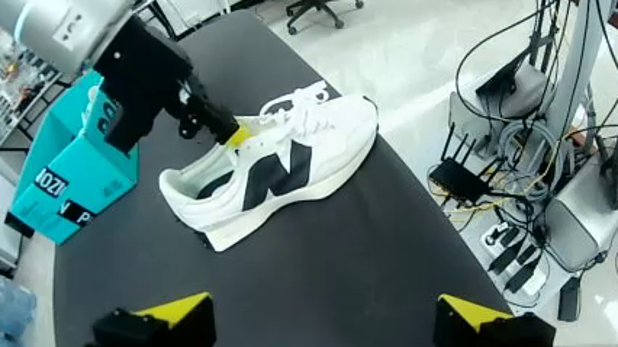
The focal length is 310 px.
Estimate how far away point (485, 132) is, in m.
0.958
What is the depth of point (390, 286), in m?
0.309
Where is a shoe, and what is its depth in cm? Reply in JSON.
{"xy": [308, 148], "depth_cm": 36.1}
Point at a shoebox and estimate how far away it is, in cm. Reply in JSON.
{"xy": [76, 174], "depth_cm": 42.3}
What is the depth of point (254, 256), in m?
0.371
